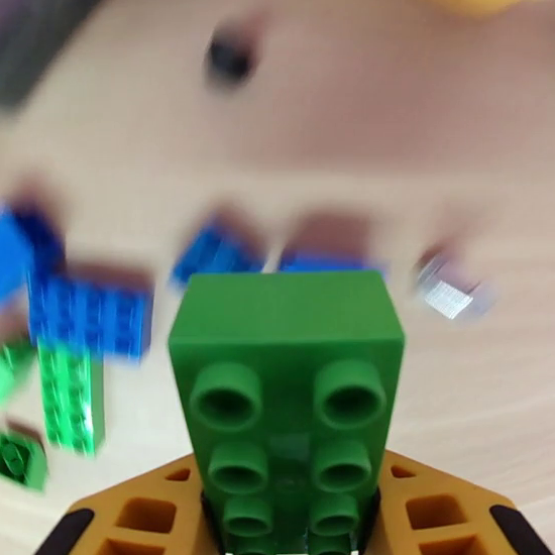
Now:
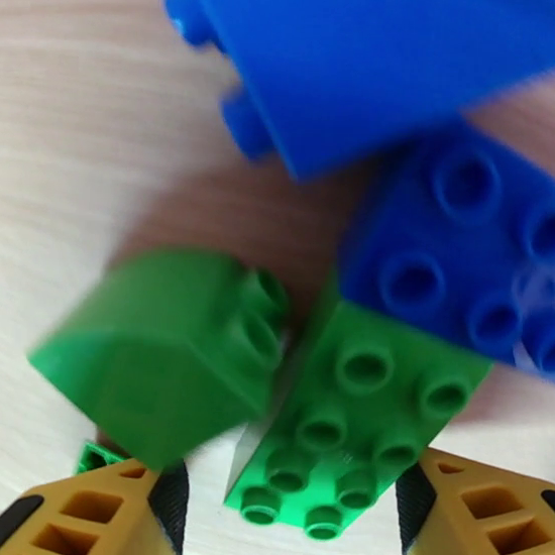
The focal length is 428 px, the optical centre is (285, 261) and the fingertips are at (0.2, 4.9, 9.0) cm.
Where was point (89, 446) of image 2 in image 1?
[2, 433]
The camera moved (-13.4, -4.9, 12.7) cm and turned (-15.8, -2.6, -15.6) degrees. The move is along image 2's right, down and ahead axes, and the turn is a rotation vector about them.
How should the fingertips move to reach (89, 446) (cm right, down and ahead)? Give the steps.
Same point in image 1: (2, 433)
Lens distortion: too large to triangulate
Estimated depth ≈ 9.9 cm
Right of the camera ≈ -5.4 cm
Down from the camera ≈ 5.1 cm
Offset = (right, down, depth) − fingertips = (-5.4, 5.1, 9.9) − (0.2, 4.9, 9.0) = (-5.6, 0.2, 0.9) cm
If I closed now, would that point be between the fingertips? no
